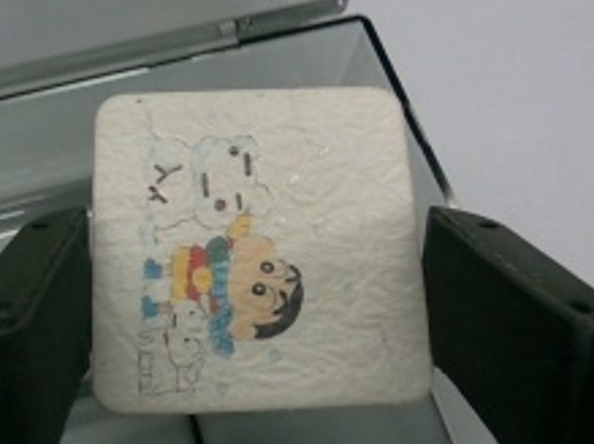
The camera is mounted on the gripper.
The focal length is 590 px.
Where along the depth axis is the white square card at <261, 250>, counting from the camera in centimetres? Tell me briefly.
It's about 9.2 centimetres away.
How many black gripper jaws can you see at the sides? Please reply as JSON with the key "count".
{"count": 2}
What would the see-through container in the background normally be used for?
It is normally used for holding or storing things.
How much distance separates the camera from the spot at <280, 39> in centimetres? Tell me briefly.
Its depth is about 13.8 centimetres.
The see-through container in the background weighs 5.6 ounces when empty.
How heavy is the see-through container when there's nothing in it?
5.6 ounces
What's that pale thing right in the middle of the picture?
a square card or coaster with cartoon drawings
By how much does the camera's distance to the spot at <543, 63> exceed its distance to the spot at <215, 63> in centimetres? Tell me briefly.
It's 7.1 centimetres deeper.
